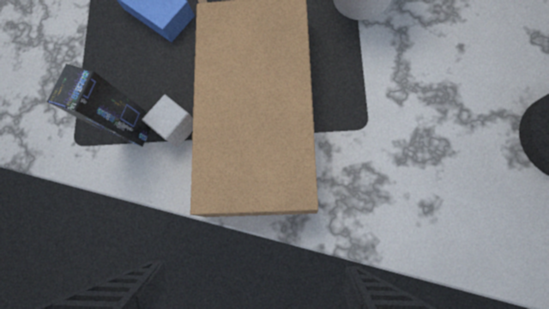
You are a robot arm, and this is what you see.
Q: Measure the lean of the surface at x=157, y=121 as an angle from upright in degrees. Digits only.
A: 90
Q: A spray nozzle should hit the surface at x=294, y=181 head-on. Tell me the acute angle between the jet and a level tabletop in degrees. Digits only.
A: 90
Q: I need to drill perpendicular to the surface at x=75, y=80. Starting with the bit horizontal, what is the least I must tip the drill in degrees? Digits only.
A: 90
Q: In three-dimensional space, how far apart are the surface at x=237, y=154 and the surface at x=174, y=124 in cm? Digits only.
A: 7.5
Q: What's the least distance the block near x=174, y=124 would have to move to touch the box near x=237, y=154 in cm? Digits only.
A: 1.0
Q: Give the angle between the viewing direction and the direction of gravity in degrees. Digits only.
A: 15
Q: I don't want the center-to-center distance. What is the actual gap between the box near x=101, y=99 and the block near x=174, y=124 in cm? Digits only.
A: 0.6
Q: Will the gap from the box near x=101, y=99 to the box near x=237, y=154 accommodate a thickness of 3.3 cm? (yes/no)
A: Yes.
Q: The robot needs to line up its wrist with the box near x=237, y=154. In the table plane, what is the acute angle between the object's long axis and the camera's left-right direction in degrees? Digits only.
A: 88
